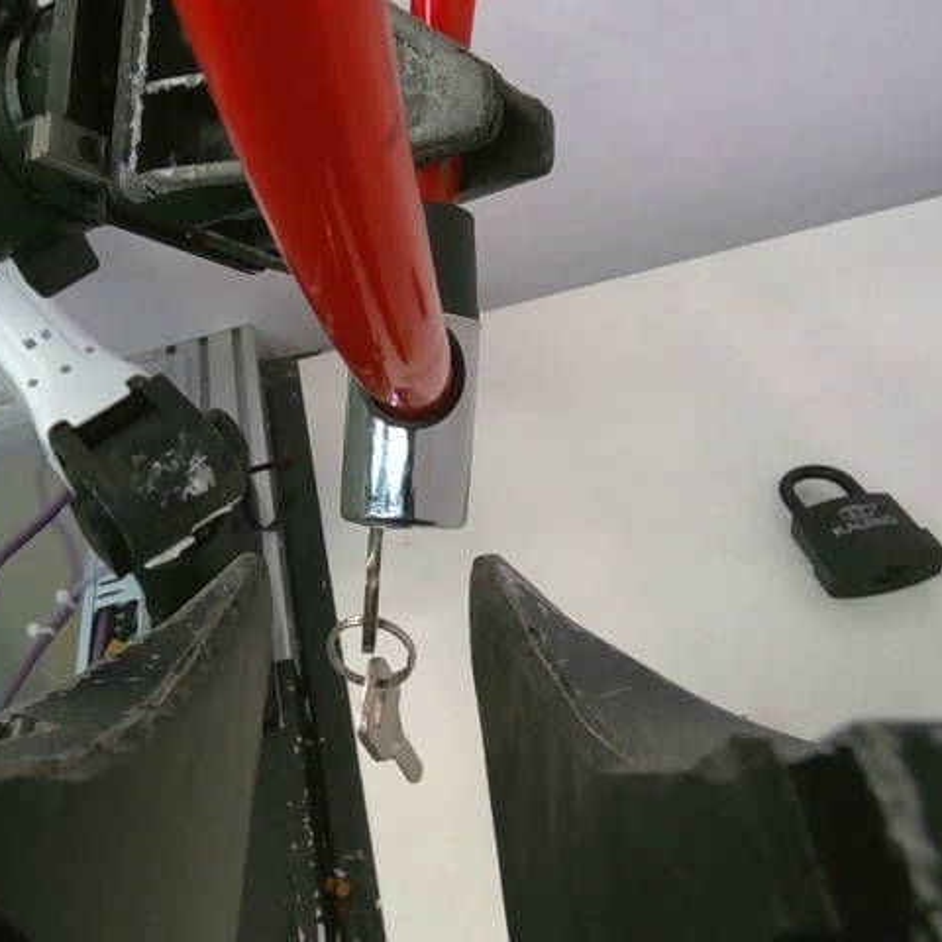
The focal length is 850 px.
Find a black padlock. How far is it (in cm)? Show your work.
Pixel: (876, 554)
Endpoints: (806, 555), (896, 503)
Size in the image = √((896 − 806)² + (555 − 503)²) = 104 px
Actual size ≈ 5.5 cm
Distance = focal length × actual size ÷ size in the image = 850 × 5.5 ÷ 104 = 45.0 cm
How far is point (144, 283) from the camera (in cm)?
70.6
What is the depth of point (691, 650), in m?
0.42
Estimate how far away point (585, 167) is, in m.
0.70
